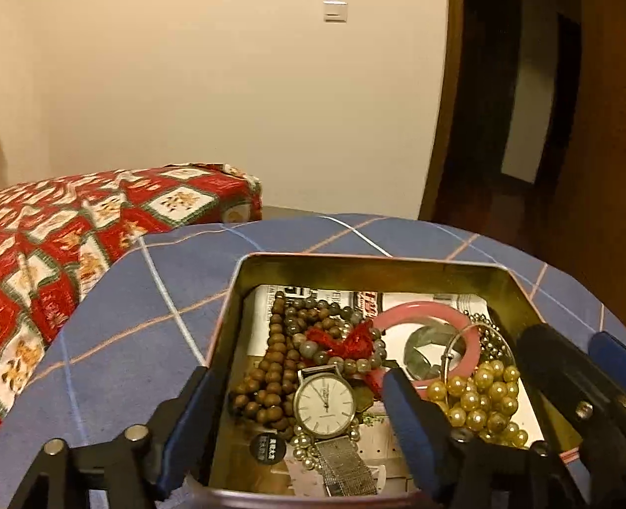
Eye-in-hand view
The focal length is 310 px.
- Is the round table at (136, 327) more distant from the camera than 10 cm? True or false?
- True.
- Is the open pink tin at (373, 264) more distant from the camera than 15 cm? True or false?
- True.
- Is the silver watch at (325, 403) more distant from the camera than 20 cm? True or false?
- False.
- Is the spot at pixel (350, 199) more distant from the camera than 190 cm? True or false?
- False.
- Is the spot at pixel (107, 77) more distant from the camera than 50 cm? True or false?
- True.
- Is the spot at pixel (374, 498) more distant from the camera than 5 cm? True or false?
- True.
